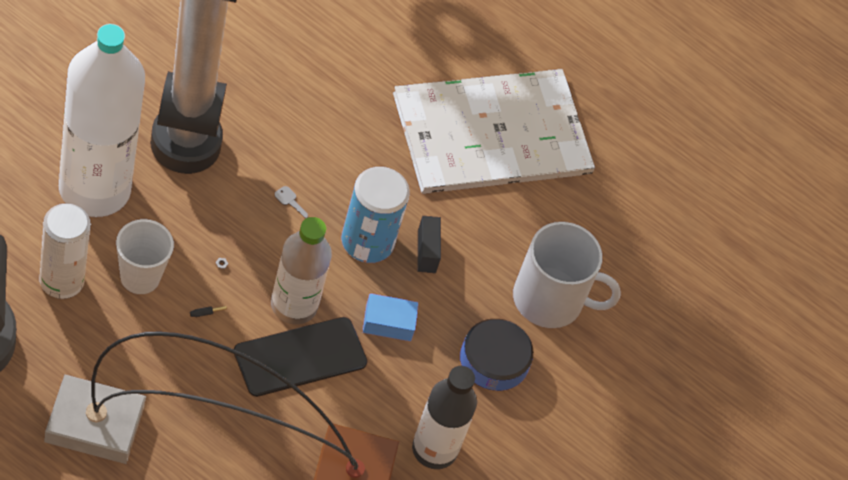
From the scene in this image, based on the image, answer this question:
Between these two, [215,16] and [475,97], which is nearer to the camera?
[215,16]

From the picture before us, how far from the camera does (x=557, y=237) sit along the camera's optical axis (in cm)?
299.6

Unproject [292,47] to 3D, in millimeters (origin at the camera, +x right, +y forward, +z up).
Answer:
(-170, 3174, 249)

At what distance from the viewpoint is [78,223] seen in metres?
2.821

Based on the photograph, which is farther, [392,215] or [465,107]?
[465,107]

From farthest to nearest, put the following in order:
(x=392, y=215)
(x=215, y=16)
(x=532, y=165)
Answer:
1. (x=532, y=165)
2. (x=392, y=215)
3. (x=215, y=16)

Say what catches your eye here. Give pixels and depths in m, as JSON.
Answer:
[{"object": "block", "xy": [429, 244], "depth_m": 3.006}]

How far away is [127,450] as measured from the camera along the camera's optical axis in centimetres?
279.6

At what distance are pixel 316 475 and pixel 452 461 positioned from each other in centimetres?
18.4

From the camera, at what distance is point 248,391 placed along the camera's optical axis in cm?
289.3

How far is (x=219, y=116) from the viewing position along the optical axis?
116.51 inches

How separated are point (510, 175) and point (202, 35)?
54.8 centimetres

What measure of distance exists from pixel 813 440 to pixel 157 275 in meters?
0.819

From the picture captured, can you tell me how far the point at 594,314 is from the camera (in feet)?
9.959

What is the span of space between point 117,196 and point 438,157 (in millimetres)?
415

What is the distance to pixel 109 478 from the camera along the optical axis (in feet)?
9.204

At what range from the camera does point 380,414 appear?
2909 millimetres

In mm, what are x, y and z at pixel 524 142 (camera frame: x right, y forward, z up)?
(128, 3139, 125)
